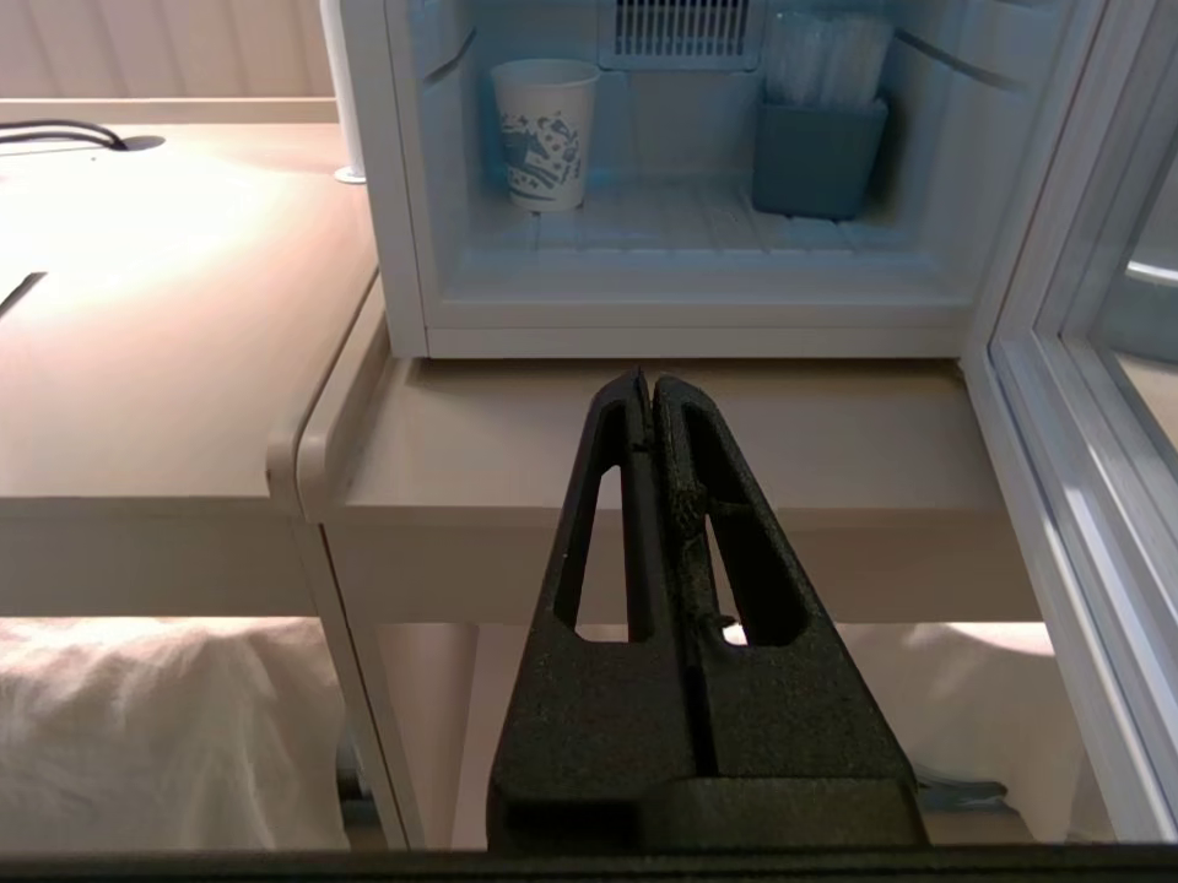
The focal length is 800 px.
> From end to end, how long is the cup at 546,87? I need it in millimeters.
Looks like 98 mm.
> From this photo, how wide is the cup at 546,87? I need it in millimeters.
The cup at 546,87: about 60 mm.
> I want to know how far the white cloth at 6,733 is from the camera. I need it in millimeters.
I'd estimate 699 mm.
> How far are the cup at 546,87 and the white cloth at 6,733 from each other? I need it in millimeters.
Best guess: 710 mm.
